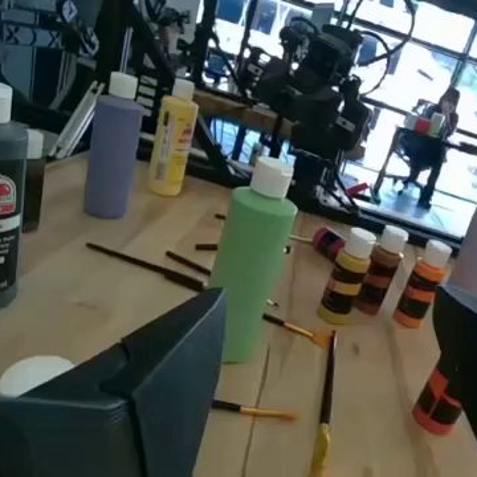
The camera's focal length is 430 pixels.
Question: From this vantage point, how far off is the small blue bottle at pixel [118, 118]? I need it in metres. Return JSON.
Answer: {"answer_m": 0.462}

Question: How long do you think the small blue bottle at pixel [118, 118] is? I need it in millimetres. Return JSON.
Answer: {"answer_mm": 163}

